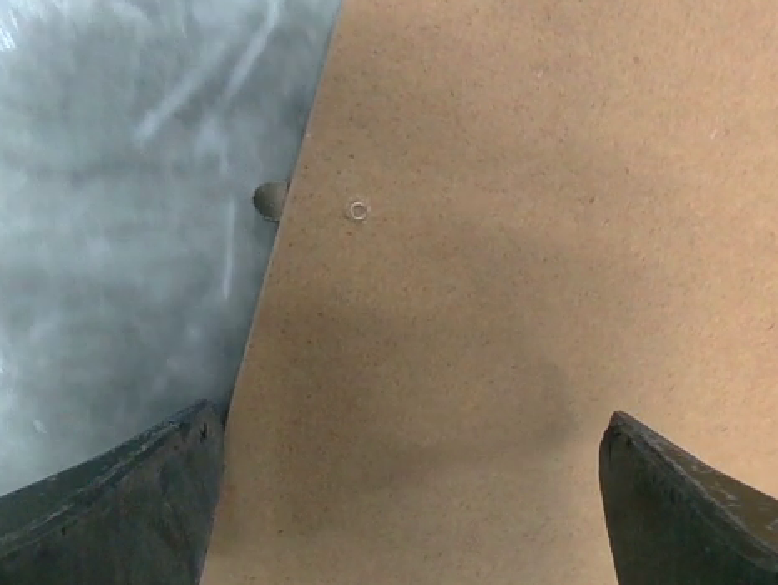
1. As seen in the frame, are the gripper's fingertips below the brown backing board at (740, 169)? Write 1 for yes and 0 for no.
1.
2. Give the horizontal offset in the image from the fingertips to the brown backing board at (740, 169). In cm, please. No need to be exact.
8 cm to the right, more or less.
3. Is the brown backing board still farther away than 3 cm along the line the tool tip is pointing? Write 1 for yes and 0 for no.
1
